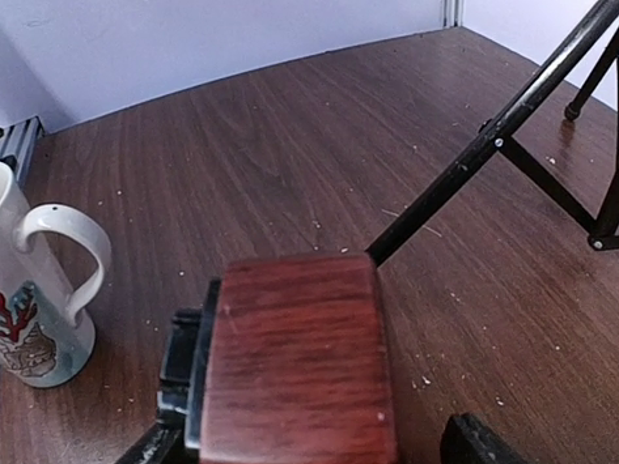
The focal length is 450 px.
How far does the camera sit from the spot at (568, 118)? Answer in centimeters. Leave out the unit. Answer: 44.3
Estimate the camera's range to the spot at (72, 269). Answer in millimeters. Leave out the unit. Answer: 344
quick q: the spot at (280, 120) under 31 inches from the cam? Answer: Yes
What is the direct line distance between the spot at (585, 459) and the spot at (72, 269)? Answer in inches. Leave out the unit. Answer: 15.8
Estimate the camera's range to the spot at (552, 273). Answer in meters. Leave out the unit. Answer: 0.298
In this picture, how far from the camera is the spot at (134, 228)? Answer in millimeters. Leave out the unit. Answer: 377
